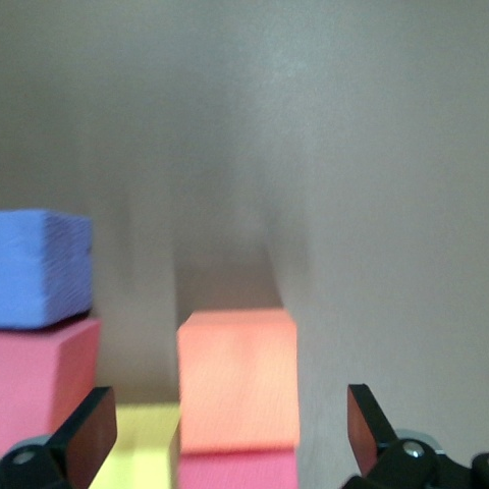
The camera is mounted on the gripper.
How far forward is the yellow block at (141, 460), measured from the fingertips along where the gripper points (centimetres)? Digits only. 2
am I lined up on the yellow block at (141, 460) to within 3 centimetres Nope.
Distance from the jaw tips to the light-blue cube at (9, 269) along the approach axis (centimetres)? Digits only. 4
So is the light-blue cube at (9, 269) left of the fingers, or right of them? left
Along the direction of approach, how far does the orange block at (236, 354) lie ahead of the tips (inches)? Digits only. 1
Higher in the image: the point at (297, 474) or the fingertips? The fingertips.
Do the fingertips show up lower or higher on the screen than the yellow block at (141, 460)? Higher.
